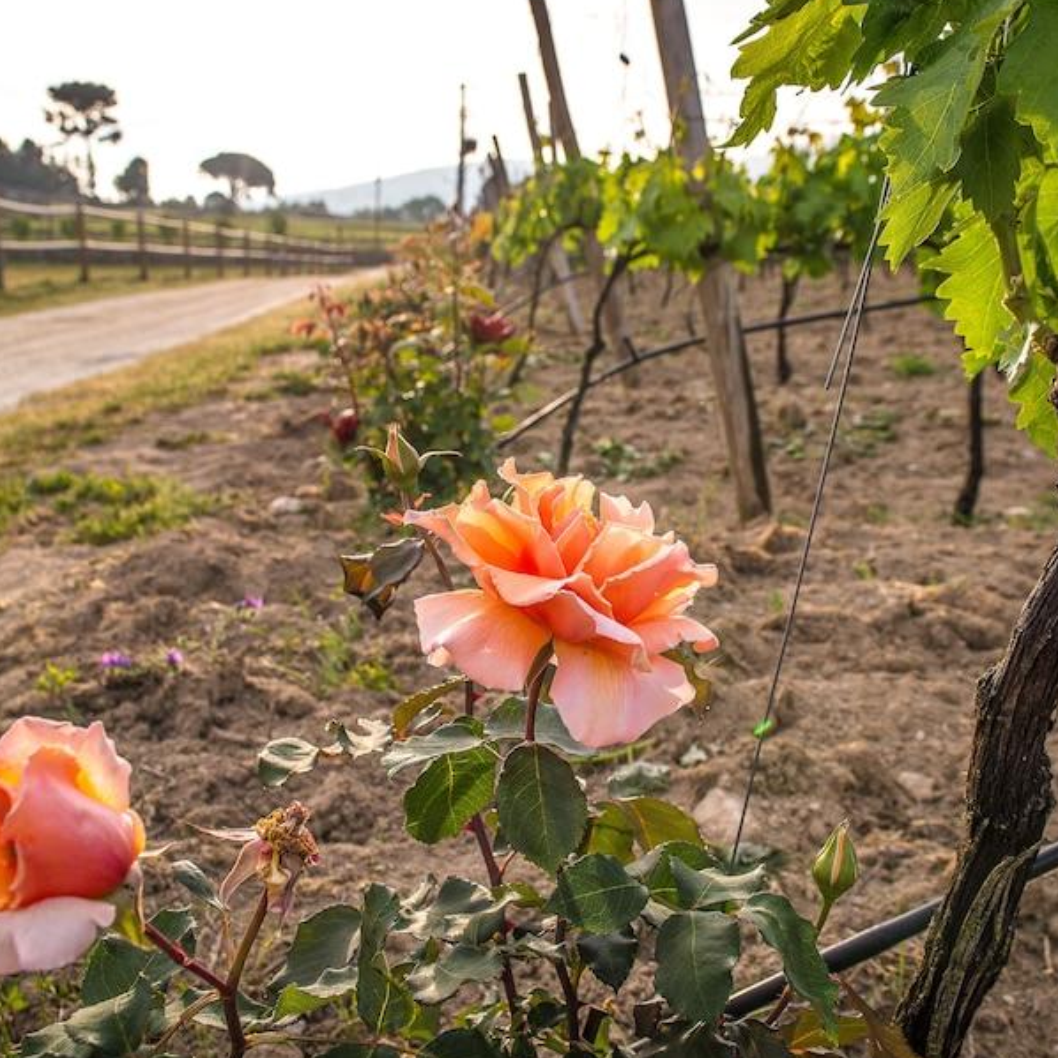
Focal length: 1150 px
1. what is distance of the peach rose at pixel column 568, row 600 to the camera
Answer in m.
I'd say 0.368 metres.
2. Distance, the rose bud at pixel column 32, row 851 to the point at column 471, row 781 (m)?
About 0.147 metres.
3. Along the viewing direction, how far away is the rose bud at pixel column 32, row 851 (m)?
Around 0.347 metres.
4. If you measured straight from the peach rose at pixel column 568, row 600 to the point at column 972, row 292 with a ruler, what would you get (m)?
I'd say 0.278 metres.
